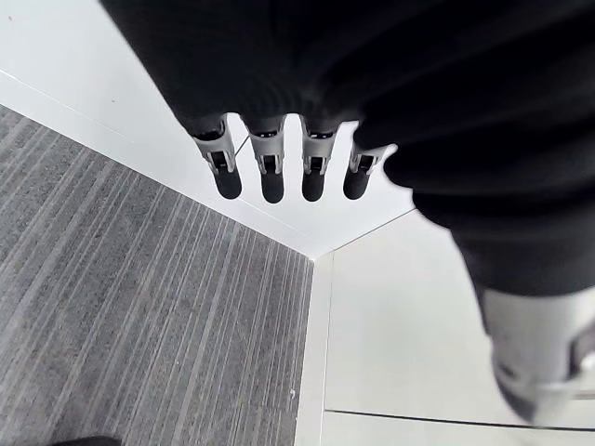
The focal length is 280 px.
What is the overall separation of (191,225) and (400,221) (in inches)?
18.96

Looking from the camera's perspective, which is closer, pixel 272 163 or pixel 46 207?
pixel 272 163

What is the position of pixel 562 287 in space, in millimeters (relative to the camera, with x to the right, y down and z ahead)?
(89, 20, 97)

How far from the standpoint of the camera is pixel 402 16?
5.3 cm

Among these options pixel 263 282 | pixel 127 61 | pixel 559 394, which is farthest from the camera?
pixel 263 282

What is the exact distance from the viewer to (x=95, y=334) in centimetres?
48.8

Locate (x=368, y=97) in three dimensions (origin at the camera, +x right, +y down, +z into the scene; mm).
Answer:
(15, -32, 70)

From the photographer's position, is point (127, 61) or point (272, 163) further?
point (127, 61)

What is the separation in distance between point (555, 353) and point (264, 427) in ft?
2.072

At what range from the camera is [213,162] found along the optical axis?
12.2cm

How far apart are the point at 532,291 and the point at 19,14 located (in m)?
0.643

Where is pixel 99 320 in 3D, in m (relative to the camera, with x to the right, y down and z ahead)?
(-0.366, 0.162, 0.500)

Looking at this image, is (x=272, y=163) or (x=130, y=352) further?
(x=130, y=352)

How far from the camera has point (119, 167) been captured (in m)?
0.618

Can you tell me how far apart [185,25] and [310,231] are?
0.705 m

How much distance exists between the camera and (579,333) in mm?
111

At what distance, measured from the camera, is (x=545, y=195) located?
8.2 centimetres

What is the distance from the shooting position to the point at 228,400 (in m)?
0.573

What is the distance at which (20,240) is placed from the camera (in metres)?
0.475

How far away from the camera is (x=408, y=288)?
53.6 centimetres

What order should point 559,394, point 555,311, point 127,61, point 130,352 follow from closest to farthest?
1. point 555,311
2. point 559,394
3. point 127,61
4. point 130,352

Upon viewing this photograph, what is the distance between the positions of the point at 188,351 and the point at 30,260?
12.33 inches
